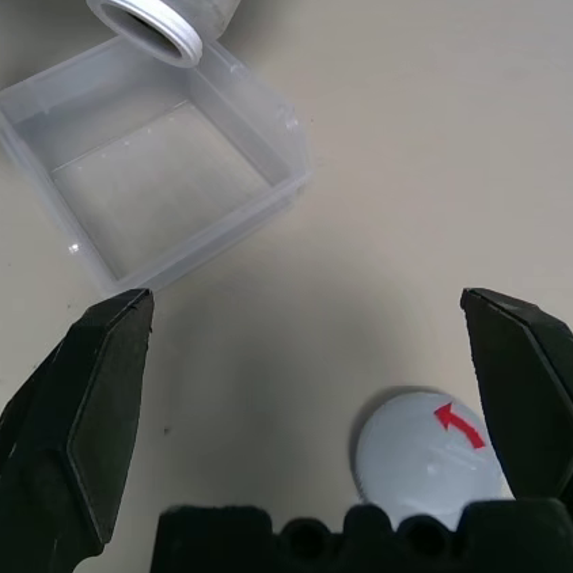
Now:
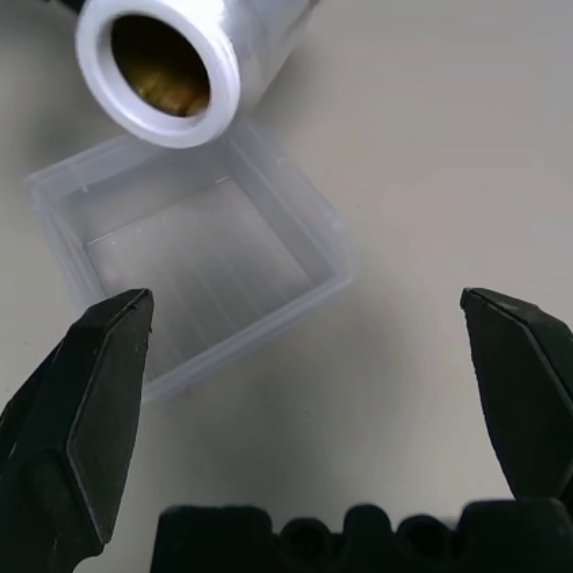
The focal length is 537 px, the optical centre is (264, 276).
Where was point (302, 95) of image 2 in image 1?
[264, 13]
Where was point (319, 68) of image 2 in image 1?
out of view
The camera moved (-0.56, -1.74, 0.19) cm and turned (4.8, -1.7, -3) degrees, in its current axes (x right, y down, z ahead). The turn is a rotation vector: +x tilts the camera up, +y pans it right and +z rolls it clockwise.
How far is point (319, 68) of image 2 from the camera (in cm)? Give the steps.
Match in image 1: out of view, so can't triangulate
Estimated depth: about 31.8 cm
